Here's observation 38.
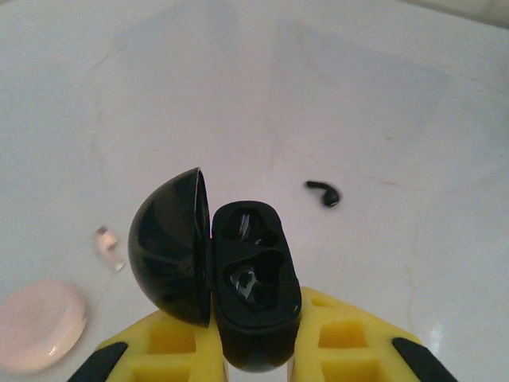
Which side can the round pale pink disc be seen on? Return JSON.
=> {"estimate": "left"}
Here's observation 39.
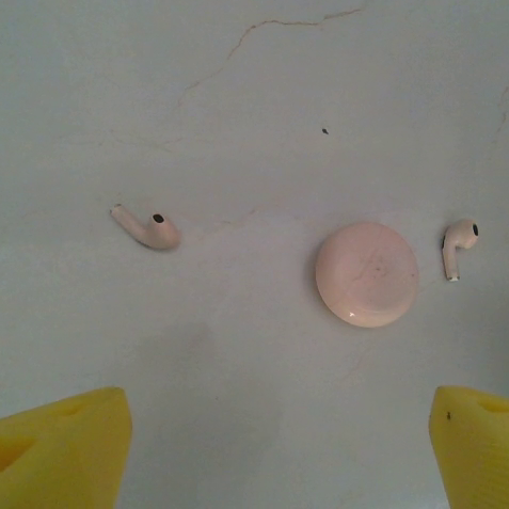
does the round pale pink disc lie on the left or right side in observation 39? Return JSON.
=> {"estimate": "right"}
